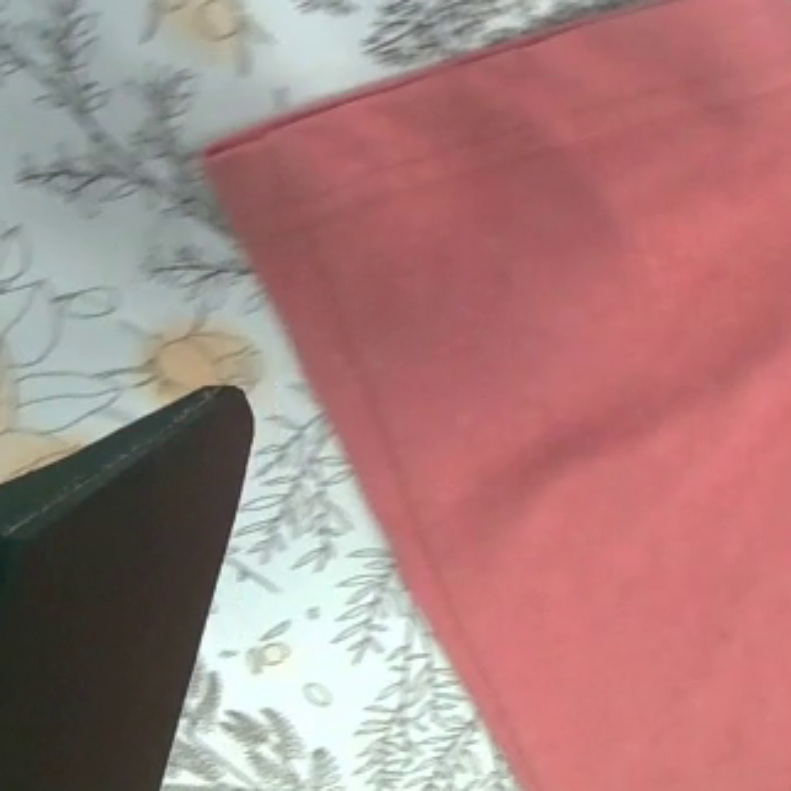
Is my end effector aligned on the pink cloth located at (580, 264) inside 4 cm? Yes
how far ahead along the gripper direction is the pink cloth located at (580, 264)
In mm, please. Roughly 50 mm
